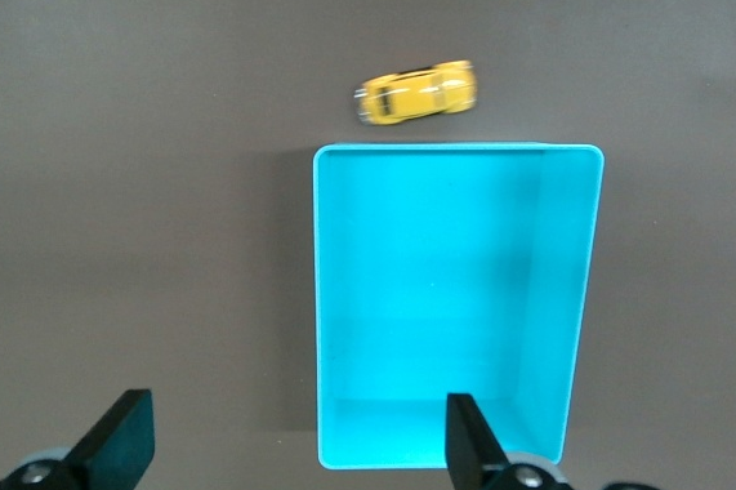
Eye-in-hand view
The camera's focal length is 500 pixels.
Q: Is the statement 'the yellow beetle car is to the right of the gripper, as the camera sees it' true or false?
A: true
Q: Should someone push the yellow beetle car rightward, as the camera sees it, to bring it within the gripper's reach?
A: no
